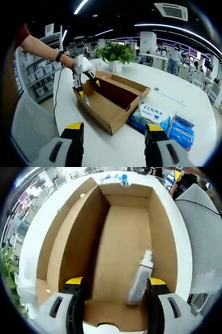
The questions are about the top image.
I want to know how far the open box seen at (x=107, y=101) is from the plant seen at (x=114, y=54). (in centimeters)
About 43.2 cm
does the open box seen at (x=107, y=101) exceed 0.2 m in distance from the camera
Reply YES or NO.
YES
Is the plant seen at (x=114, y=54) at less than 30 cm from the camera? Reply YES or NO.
NO
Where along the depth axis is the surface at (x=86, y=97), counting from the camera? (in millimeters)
About 341 mm
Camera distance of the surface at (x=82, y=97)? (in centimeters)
About 32.8 cm
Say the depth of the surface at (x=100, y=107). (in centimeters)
About 33.2 cm
